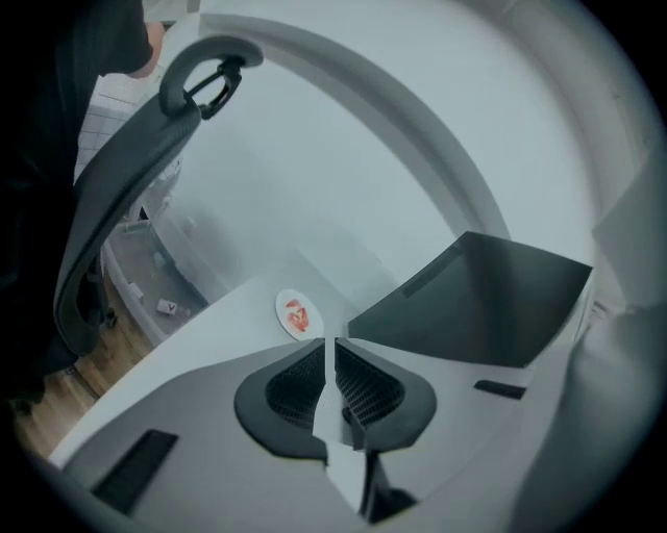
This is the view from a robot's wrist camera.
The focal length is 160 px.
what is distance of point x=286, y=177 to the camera Approximately 58.9cm.
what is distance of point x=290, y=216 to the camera Approximately 63.3cm.
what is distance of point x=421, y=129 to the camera Approximately 45.1cm.
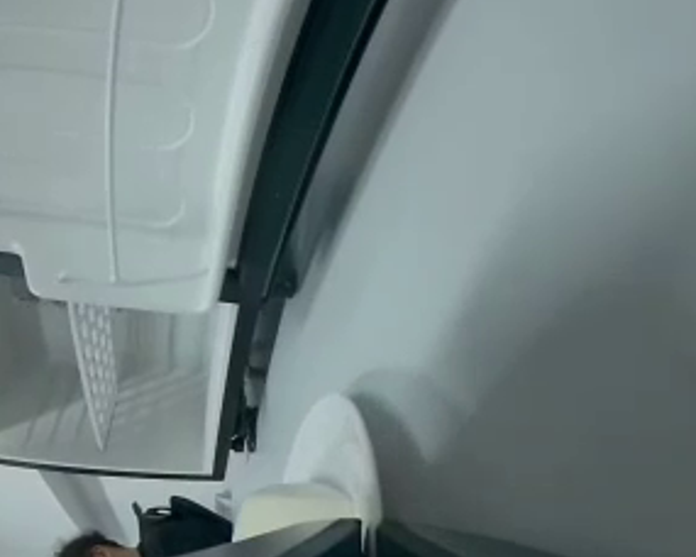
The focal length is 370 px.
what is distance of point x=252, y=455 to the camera Approximately 51.9cm.
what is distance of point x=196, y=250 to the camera Approximately 25.3cm.
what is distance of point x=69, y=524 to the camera Approximately 134.9cm.
